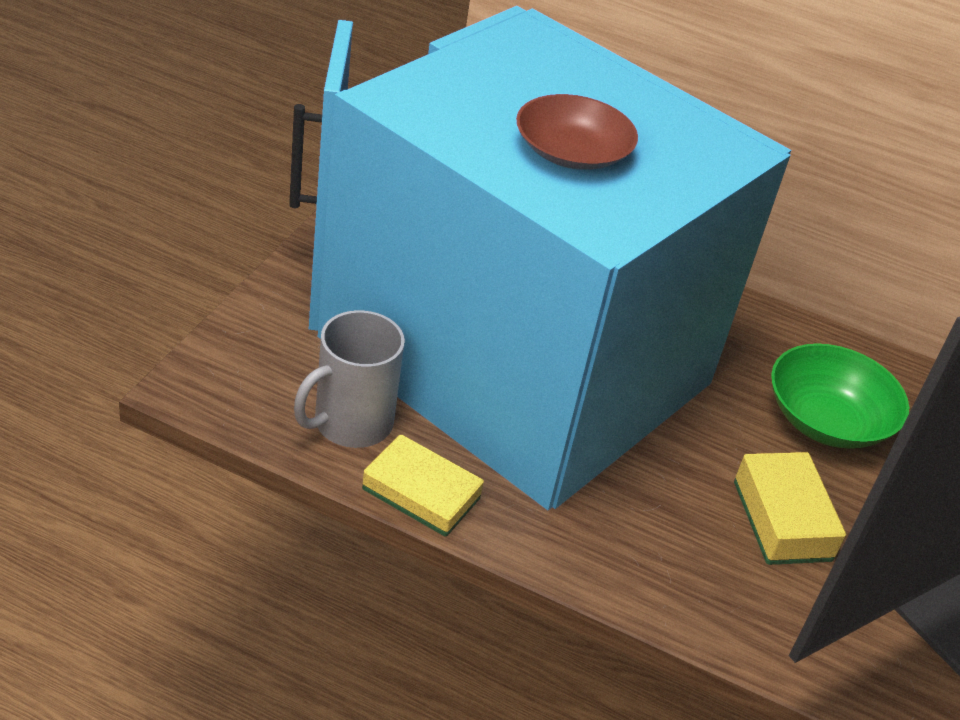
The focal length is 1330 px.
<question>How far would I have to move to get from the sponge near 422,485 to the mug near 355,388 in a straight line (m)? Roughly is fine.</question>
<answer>Roughly 0.1 m.</answer>
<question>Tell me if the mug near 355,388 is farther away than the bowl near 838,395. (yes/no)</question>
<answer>No.</answer>
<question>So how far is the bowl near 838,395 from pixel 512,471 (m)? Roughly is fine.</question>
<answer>Roughly 0.4 m in a straight line.</answer>
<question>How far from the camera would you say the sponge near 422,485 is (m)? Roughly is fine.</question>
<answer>Close to 1.2 m.</answer>
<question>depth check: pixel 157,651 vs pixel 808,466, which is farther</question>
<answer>Pixel 157,651 is more distant.</answer>
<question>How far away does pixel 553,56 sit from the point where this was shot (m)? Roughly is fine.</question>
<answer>Roughly 1.3 m.</answer>
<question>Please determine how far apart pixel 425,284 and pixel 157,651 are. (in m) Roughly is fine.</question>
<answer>My estimate is 0.8 m.</answer>
